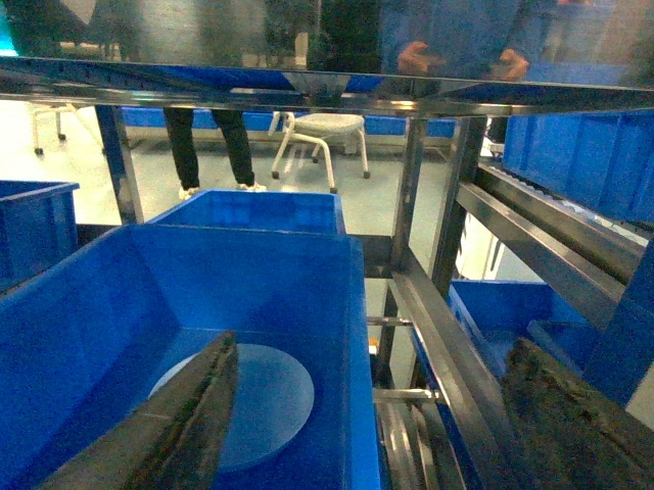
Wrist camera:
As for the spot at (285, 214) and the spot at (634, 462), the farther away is the spot at (285, 214).
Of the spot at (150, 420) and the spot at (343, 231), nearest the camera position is the spot at (150, 420).
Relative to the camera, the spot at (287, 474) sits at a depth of 40.0 cm.
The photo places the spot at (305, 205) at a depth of 102.1 cm.
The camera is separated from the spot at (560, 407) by 7.9 cm.
